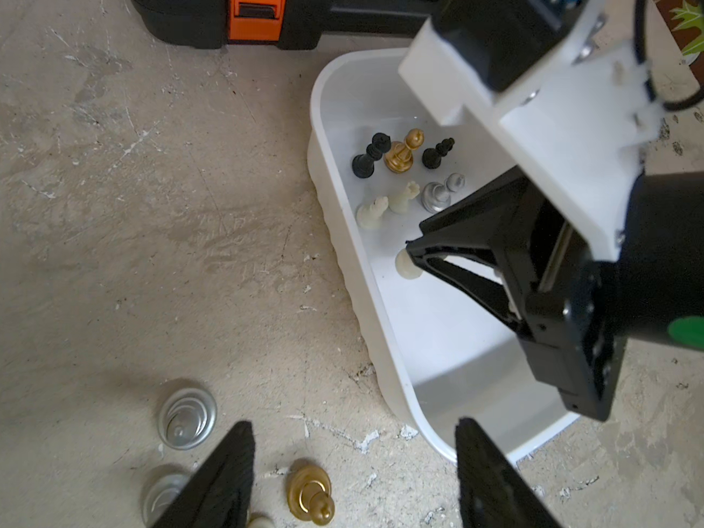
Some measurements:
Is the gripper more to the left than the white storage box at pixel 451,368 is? yes
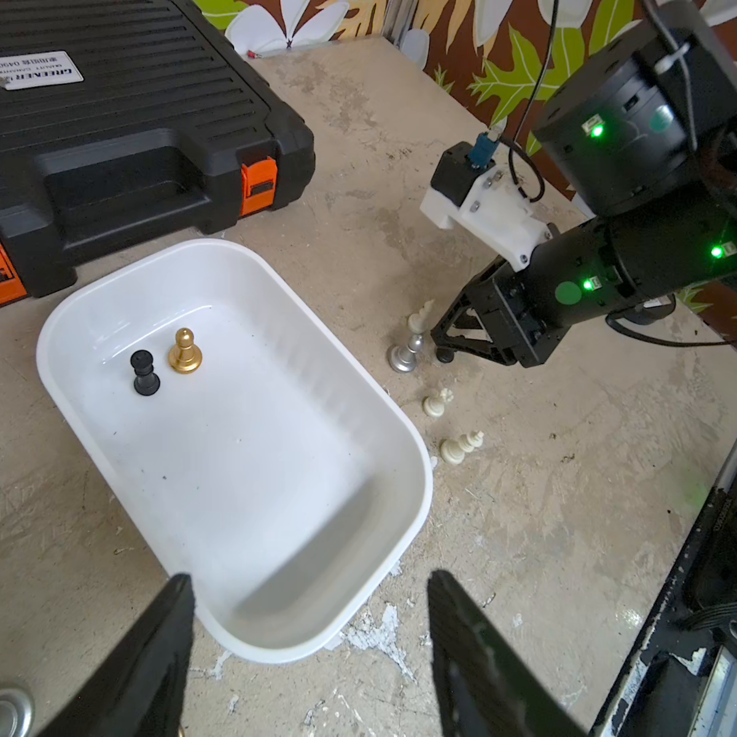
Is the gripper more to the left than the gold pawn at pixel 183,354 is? no
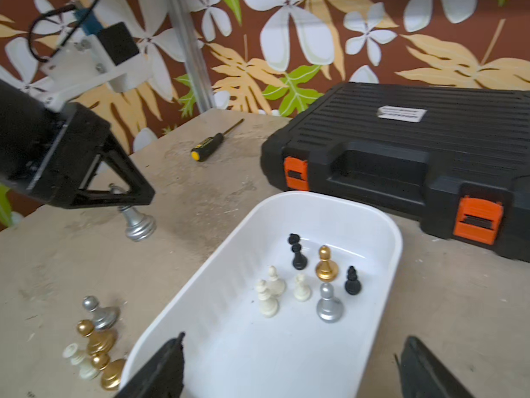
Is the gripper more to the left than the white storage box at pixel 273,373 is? no
